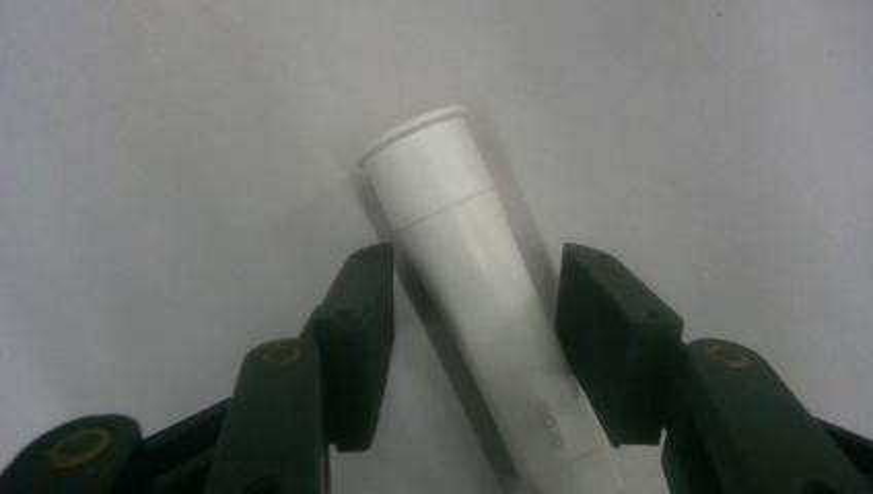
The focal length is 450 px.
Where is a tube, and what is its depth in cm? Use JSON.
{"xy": [423, 165], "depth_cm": 9.1}
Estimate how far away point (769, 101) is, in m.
0.12
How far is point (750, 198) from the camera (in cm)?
12.1
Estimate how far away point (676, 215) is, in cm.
12.0
